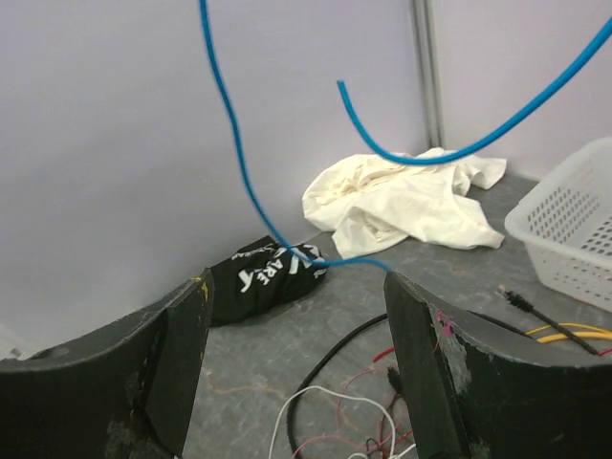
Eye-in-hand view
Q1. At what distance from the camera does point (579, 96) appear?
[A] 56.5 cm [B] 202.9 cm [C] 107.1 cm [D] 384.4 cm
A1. A

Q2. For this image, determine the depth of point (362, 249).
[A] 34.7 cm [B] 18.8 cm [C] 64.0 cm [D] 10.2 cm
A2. C

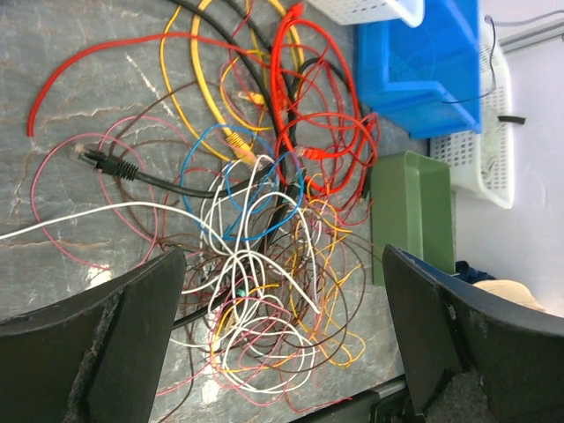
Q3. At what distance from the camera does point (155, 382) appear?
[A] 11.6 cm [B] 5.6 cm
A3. A

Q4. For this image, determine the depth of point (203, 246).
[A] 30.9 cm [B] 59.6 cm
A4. A

